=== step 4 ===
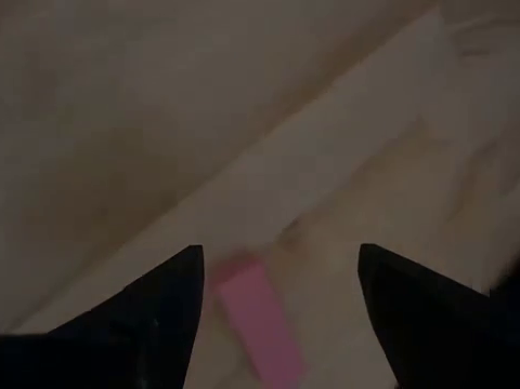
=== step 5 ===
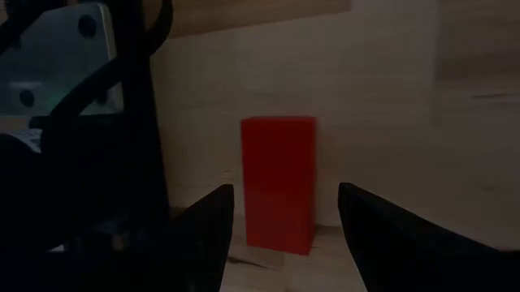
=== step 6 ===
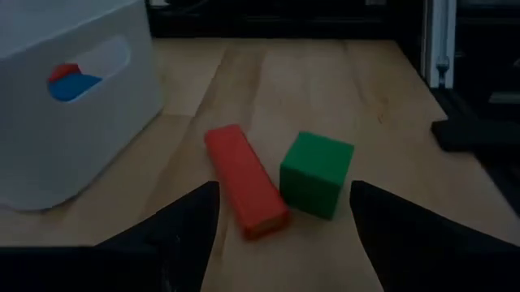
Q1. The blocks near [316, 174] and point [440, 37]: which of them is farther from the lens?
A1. Point [440, 37]

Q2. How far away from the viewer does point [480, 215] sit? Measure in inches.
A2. ~5.4in

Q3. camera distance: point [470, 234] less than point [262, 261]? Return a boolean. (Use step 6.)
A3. True

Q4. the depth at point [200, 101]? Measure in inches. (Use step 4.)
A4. ~6.4in

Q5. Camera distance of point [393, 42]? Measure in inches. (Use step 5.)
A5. ~4.0in

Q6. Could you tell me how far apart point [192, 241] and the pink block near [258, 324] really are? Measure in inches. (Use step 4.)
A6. ~2.6in

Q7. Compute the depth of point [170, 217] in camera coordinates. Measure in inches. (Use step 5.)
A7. ~6.4in

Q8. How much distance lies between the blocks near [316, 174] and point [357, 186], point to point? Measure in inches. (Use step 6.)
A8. ~1.0in

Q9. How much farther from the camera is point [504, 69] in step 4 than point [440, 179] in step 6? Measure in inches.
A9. 3.2in

